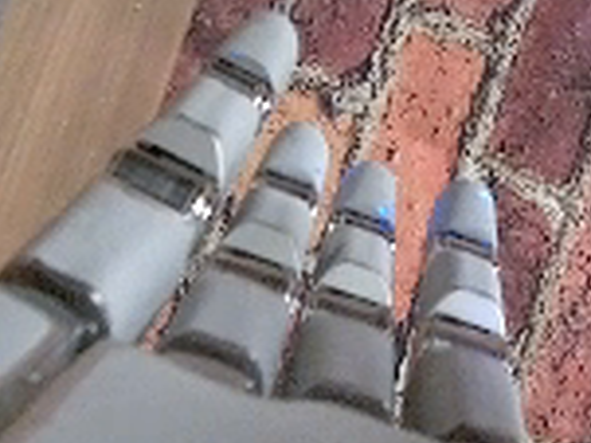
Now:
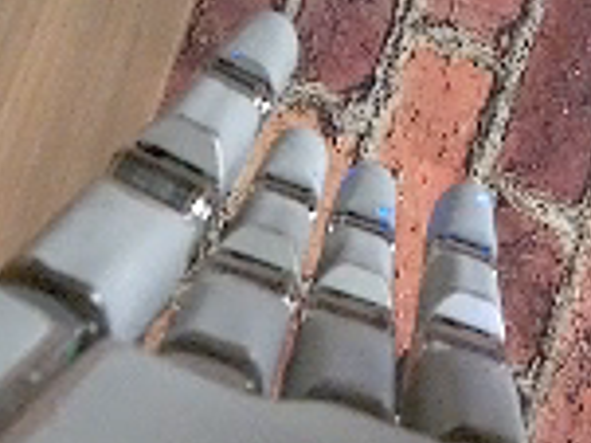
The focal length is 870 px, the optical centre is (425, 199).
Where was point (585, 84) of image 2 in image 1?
[574, 68]
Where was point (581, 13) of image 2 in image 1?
[571, 0]
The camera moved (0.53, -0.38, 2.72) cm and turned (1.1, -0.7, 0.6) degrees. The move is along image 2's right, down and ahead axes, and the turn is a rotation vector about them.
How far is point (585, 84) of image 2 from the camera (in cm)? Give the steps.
Match in image 1: (574, 68)
Lens distortion: small, but non-square pixels can throw off triangulation
Estimated depth ≈ 52.2 cm
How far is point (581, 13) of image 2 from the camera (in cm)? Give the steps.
Match in image 1: (571, 0)
Lens distortion: small, but non-square pixels can throw off triangulation
Estimated depth ≈ 52.0 cm
